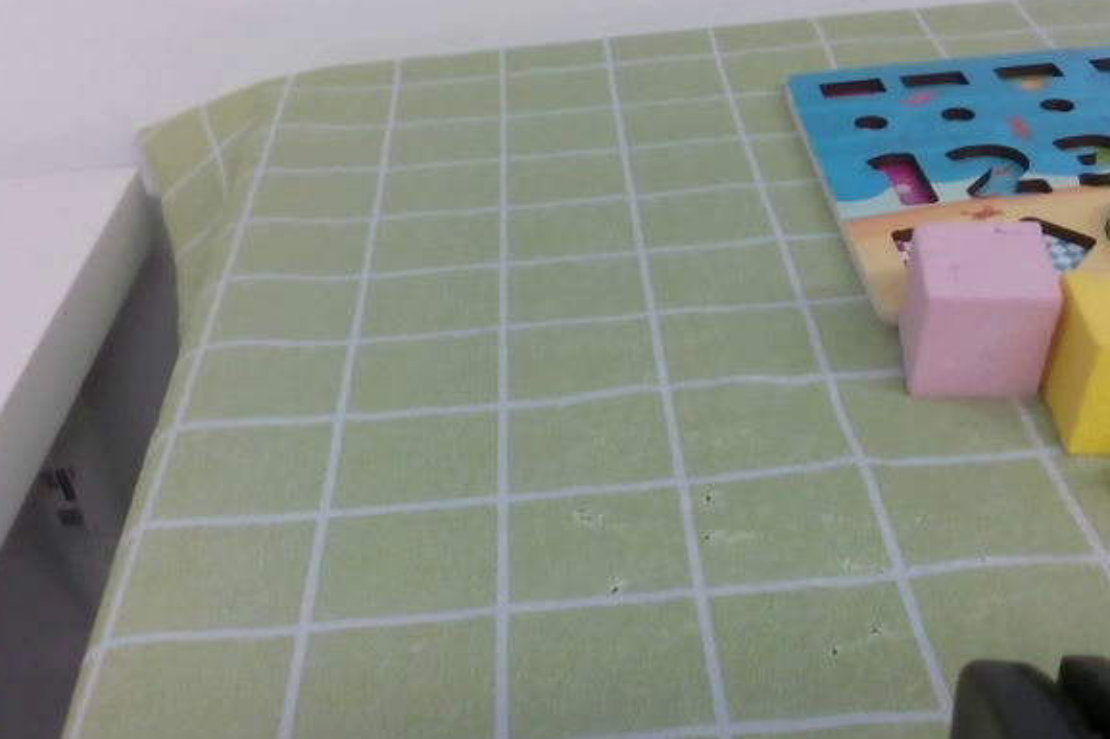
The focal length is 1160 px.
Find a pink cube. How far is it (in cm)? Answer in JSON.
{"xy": [976, 308], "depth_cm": 32.4}
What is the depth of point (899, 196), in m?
0.436
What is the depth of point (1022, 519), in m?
0.311
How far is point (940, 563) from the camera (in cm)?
30.0
